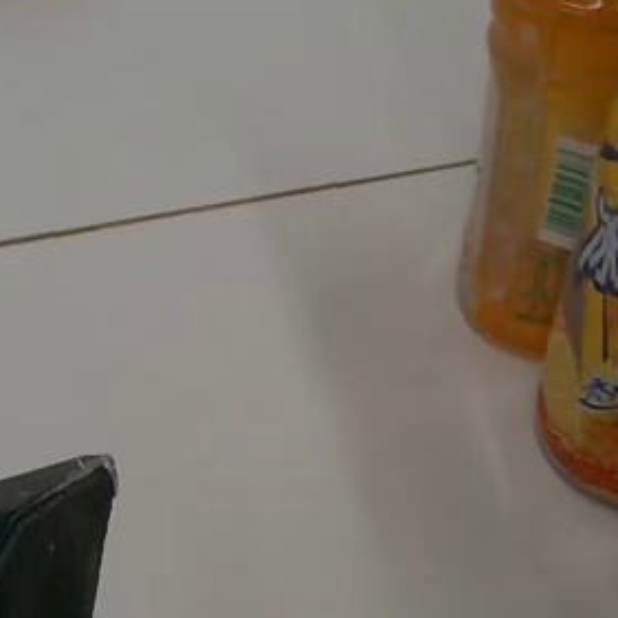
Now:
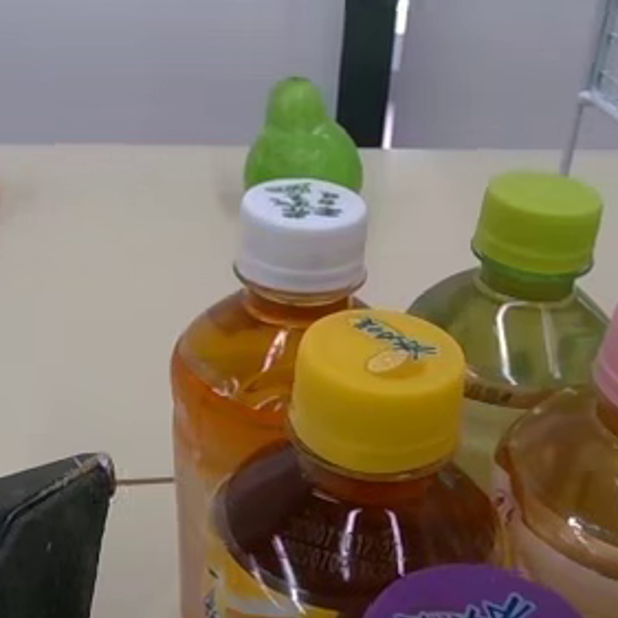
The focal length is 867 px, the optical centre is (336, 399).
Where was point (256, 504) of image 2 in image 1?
out of view
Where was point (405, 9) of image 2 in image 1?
out of view
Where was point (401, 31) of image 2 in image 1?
out of view
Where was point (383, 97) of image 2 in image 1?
out of view
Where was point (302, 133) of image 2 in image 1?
out of view
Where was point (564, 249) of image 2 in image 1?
out of view
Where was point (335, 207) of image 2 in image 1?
out of view
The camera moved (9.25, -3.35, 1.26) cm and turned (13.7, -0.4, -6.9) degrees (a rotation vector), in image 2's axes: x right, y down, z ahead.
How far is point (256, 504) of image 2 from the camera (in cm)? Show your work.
Match in image 1: out of view, so can't triangulate
Depth ~ 16.0 cm
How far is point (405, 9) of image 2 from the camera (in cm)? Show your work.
Match in image 1: out of view, so can't triangulate
Depth ~ 74.6 cm
